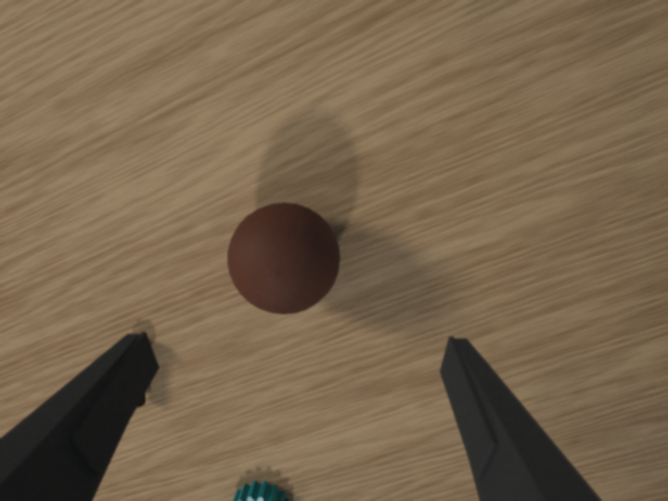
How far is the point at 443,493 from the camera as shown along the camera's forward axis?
27.4 cm

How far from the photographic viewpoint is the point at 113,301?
24.8cm

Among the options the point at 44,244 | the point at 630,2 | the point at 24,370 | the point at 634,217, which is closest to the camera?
the point at 630,2

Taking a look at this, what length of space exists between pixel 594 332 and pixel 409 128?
0.641ft

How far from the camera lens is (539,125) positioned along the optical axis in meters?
0.205

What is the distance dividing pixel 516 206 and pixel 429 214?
5.7cm

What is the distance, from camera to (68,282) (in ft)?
0.808

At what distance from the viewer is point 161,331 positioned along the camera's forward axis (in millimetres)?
252

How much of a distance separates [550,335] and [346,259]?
157mm

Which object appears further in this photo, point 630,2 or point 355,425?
point 355,425

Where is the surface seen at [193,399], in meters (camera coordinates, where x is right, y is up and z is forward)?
(-0.113, -0.120, 0.265)

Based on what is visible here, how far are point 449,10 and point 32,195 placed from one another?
30.1 cm

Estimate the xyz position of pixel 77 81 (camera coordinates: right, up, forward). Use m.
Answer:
(-0.166, 0.110, 0.213)

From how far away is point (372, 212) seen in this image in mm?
223

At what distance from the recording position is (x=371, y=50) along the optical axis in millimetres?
200

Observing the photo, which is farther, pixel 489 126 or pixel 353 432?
pixel 353 432

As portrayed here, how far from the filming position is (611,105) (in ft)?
0.656

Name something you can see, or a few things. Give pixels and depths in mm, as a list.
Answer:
- ball (283, 258): 165 mm
